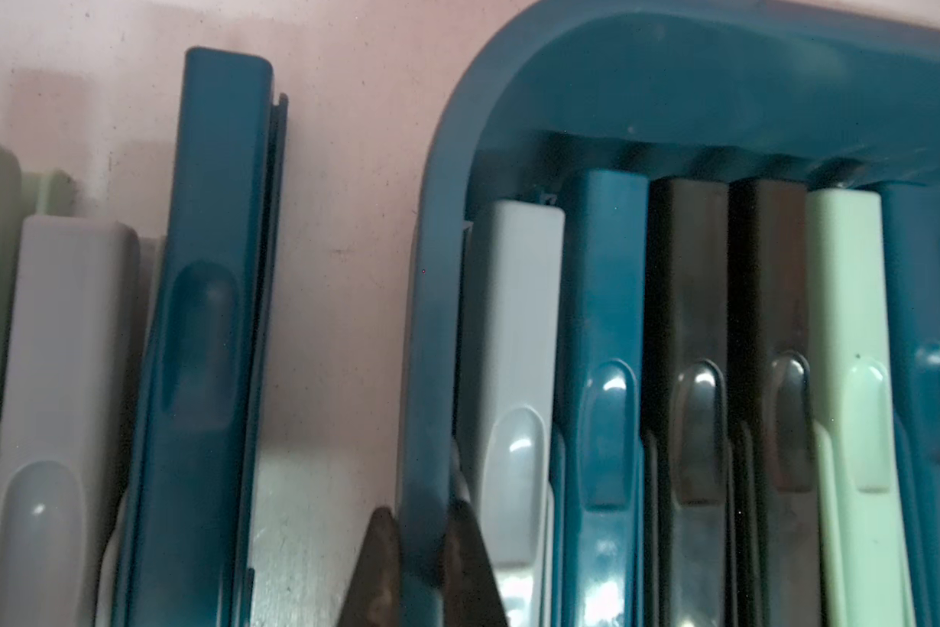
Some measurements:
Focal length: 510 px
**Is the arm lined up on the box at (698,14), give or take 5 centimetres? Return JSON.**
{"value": false}

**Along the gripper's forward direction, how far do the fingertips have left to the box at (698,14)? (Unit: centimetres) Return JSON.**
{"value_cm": 5.5}

